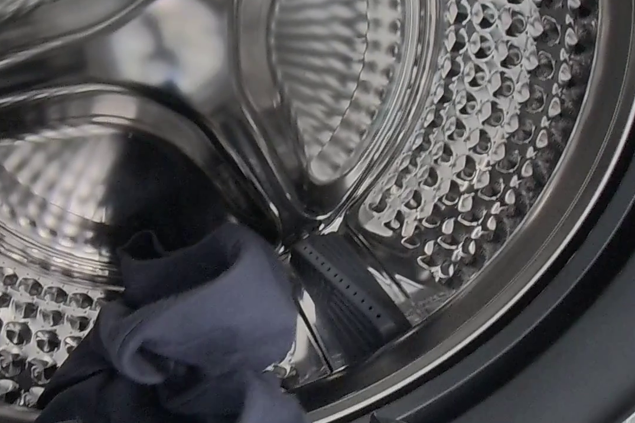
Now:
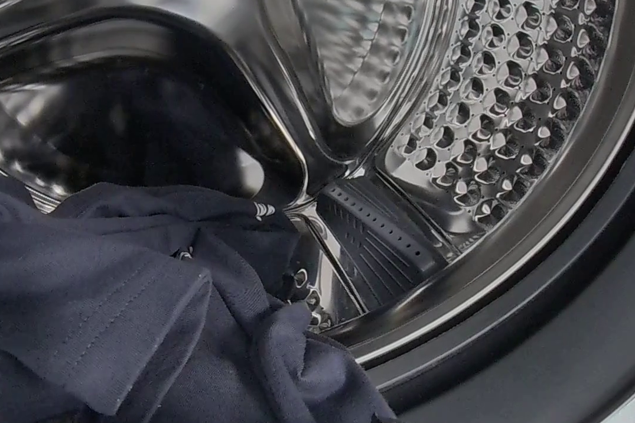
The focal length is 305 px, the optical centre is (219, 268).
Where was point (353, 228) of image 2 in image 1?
[322, 286]
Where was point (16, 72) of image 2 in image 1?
[8, 128]
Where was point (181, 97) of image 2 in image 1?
[163, 158]
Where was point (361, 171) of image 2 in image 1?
[334, 227]
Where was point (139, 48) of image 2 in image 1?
[125, 117]
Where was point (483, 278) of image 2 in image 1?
[430, 352]
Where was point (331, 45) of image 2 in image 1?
[311, 103]
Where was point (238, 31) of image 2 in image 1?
[219, 96]
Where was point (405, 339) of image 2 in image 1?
[353, 406]
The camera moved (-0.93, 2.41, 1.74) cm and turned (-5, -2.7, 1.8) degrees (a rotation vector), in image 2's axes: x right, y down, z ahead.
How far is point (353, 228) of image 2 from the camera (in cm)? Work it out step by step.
Match in image 1: (322, 286)
Lens distortion: too large to triangulate
Estimated depth: about 25.1 cm
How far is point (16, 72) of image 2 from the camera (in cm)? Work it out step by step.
Match in image 1: (8, 128)
Lens distortion: too large to triangulate
Estimated depth: about 18.1 cm
